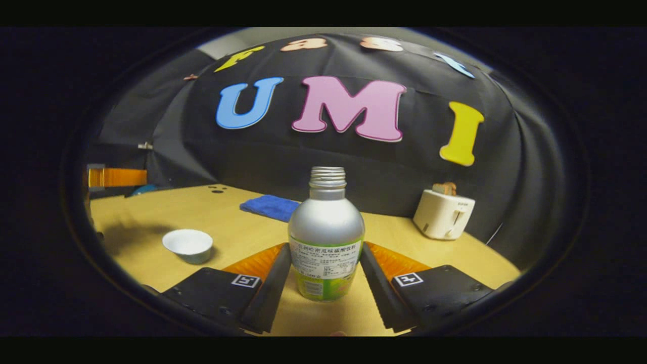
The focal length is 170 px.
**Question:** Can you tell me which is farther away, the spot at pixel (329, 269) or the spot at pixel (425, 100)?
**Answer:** spot at pixel (425, 100)

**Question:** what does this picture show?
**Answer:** a fisheye view of a two-fingered gripper around an uncapped silver bottle on a wooden-looking table, with colorful letters on a black backdrop.

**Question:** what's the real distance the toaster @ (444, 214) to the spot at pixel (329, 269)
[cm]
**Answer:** 40.0

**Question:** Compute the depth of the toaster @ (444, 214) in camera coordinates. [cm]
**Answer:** 34.4

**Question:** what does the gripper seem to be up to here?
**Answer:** it looks like it's grasping the silver bottle, or getting ready to.

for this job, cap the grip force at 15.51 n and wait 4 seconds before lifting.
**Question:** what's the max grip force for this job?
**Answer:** the grip force is capped at 15.51 n.

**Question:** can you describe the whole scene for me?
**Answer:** a gripper with orange and black fingers is at a silver bottle with a green and white label on a light wood-colored table. a small white bowl sits to the left, a blue cloth lies behind the bottle, and a cream toaster is on the right. behind it all is black fabric with colorful letters, including a big u, m and i.

